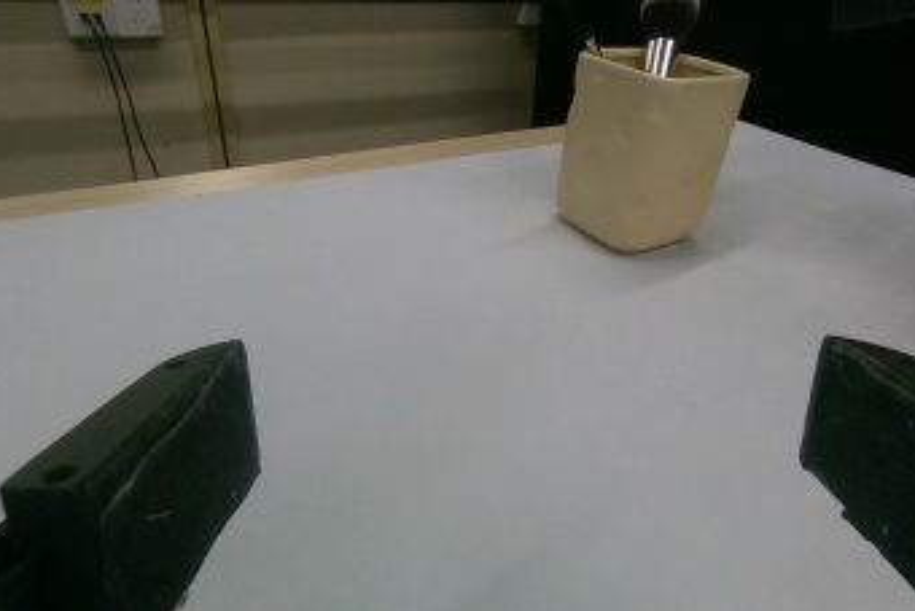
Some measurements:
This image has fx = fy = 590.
The physical width of the cup comes out to 10.0 centimeters.
Seen from the camera, the cup lies at a depth of 32.7 centimeters.
